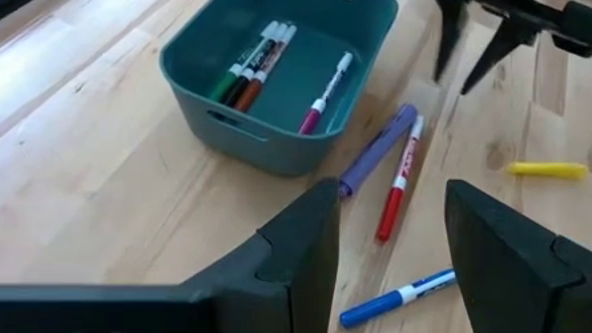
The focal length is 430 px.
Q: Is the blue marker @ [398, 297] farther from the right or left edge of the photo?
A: Left.
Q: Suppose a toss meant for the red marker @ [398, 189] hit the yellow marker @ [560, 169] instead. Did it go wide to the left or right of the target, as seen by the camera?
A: Right.
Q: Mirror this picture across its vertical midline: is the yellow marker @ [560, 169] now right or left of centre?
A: Left.
